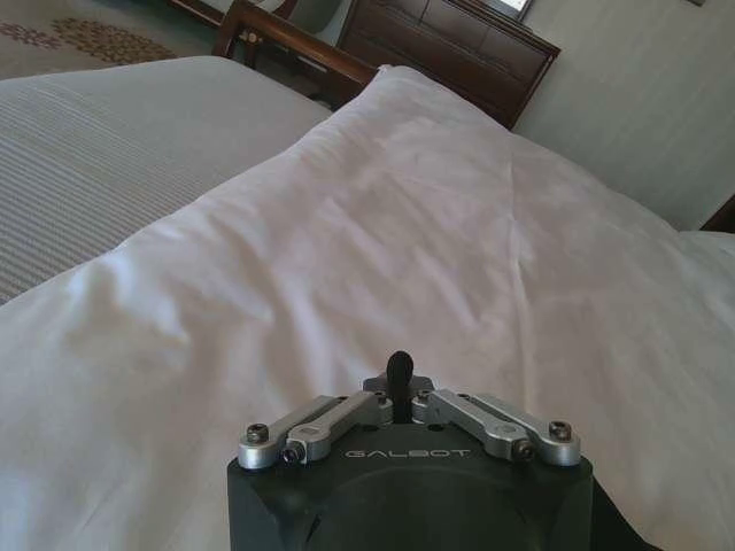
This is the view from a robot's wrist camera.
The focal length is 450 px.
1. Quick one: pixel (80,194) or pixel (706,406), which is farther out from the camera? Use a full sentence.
Comparing pixel (80,194) and pixel (706,406), the more distant object is pixel (80,194).
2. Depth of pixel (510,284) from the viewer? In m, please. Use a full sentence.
Pixel (510,284) lies at roughly 0.457 meters from the camera.
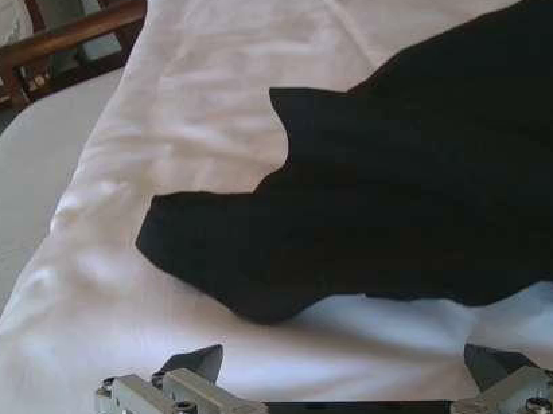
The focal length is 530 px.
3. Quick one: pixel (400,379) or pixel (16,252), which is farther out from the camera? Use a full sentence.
Comparing pixel (400,379) and pixel (16,252), the more distant object is pixel (16,252).
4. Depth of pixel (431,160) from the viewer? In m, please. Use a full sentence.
Pixel (431,160) lies at roughly 0.237 meters from the camera.
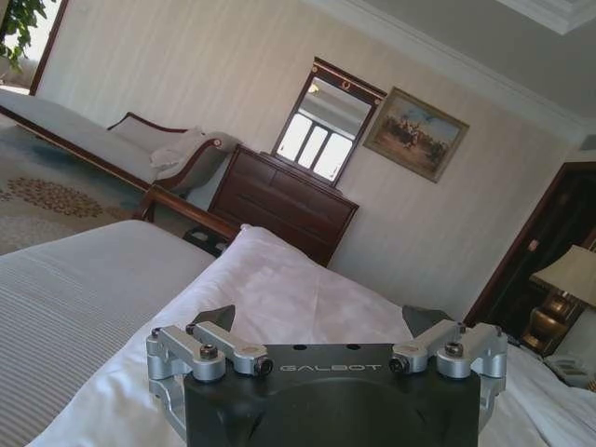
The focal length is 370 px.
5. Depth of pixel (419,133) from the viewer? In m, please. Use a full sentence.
Pixel (419,133) lies at roughly 3.465 meters from the camera.
